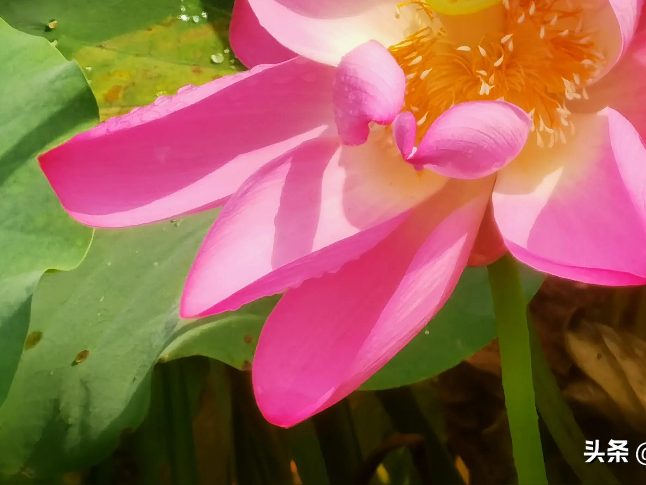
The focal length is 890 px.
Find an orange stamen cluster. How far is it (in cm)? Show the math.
Position in the image: (504, 57)
Edge pixels: (404, 70), (594, 46)
Size in pixels = √((594 − 404)² + (70 − 46)²) = 192 px
Actual size ≈ 6.7 cm
Distance = focal length × actual size ÷ size in pixels = 890 × 6.7 ÷ 192 = 31.1 cm
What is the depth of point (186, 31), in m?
0.39
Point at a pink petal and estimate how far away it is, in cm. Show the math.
Position in the image: (189, 145)
Edge pixels: (58, 195), (331, 87)
Size in pixels = √((331 − 58)² + (195 − 87)²) = 294 px
Actual size ≈ 9.6 cm
Distance = focal length × actual size ÷ size in pixels = 890 × 9.6 ÷ 294 = 29.1 cm
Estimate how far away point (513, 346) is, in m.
0.30
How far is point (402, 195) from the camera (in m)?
0.30
